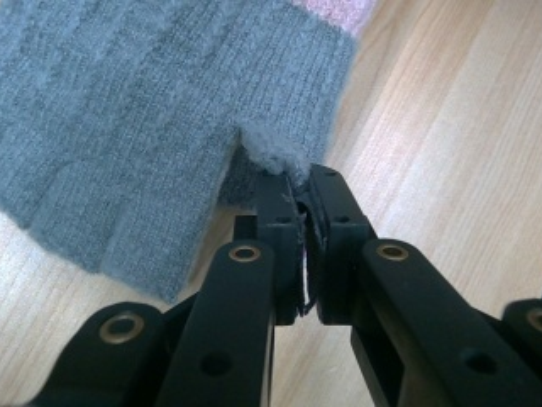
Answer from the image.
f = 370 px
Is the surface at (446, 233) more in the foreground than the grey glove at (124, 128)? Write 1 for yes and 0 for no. 0
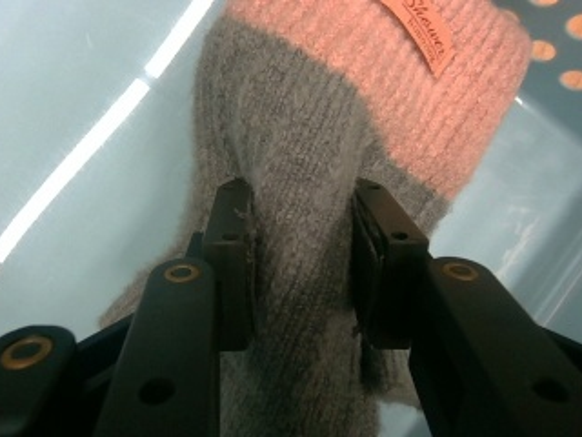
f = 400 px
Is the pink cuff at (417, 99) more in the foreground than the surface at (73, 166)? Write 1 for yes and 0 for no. 1
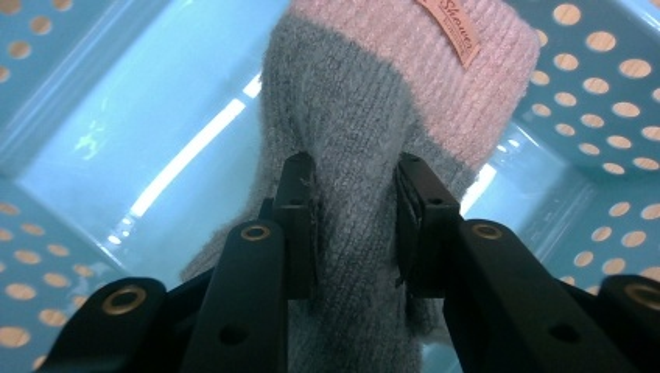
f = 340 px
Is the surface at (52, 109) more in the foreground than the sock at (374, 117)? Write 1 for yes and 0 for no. 0
